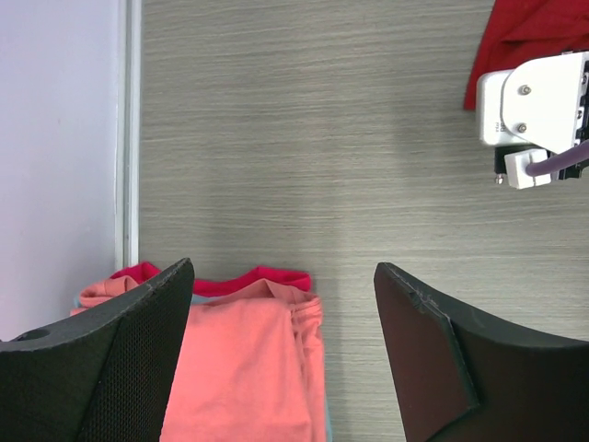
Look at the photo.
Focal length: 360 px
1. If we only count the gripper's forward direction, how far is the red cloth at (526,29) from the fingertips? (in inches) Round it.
11 in forward.
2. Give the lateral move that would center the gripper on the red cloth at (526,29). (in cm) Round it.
About 24 cm right, I think.
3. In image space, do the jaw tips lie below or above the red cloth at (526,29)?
In the picture, the jaw tips are below the red cloth at (526,29).
